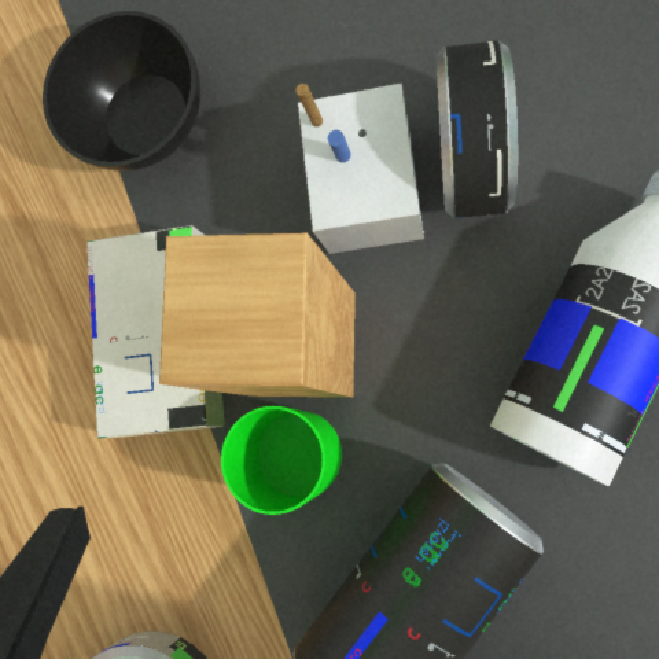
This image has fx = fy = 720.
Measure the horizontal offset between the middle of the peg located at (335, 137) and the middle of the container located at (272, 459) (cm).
15.8 centimetres

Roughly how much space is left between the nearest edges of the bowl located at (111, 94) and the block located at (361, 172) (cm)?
6.2 centimetres

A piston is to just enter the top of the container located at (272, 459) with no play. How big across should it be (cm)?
4.9 centimetres

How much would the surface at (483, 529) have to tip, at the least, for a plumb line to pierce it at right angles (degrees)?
3°

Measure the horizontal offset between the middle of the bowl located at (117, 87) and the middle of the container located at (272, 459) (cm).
22.7 centimetres

